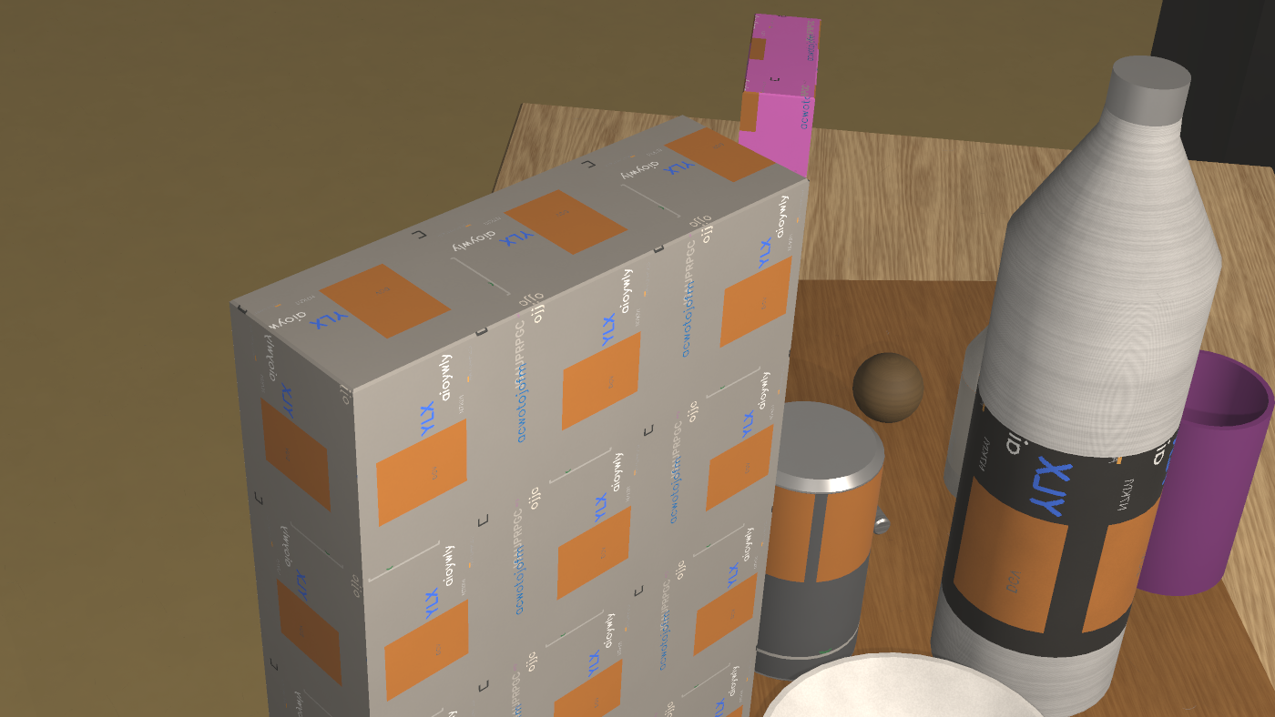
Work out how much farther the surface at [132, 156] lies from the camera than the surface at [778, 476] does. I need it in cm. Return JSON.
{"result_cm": 202.1}

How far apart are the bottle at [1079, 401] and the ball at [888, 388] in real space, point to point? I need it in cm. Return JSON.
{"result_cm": 26.6}

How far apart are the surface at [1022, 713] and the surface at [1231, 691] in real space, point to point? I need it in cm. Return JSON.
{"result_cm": 11.9}

